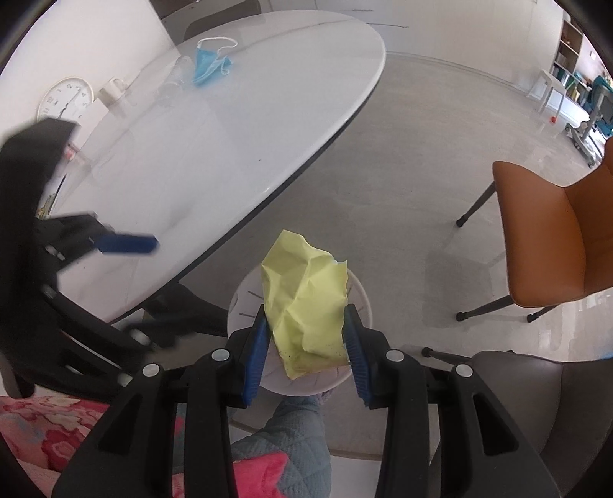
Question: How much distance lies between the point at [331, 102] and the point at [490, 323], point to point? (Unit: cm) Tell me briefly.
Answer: ~102.7 cm

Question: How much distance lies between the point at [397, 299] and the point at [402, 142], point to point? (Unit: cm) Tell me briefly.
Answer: ~83.0 cm

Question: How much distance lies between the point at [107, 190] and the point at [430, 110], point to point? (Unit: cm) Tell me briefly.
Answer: ~165.8 cm

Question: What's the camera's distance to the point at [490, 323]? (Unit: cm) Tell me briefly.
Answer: It's roughly 74.0 cm from the lens.

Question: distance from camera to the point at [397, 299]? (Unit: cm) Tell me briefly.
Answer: The point at [397, 299] sits about 85.7 cm away.

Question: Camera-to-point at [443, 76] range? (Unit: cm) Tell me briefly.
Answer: The point at [443, 76] sits about 129.8 cm away.

